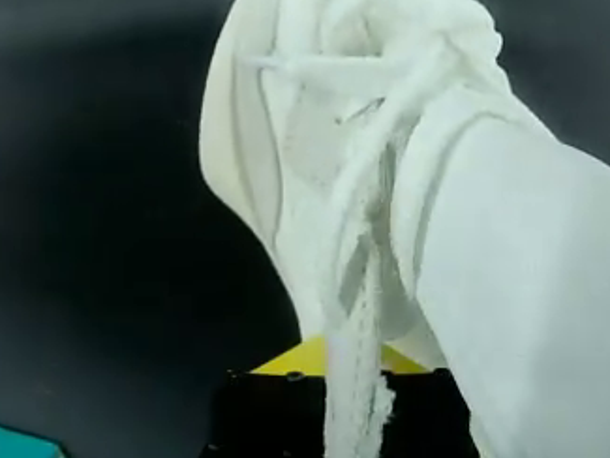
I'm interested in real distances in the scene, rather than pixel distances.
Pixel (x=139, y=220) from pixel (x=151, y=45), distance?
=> 8.9cm
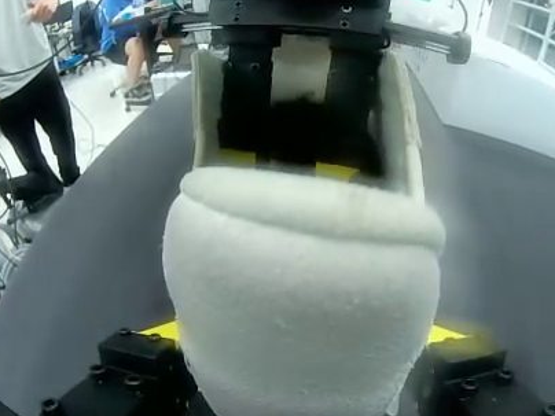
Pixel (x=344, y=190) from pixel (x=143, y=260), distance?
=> 15.4cm
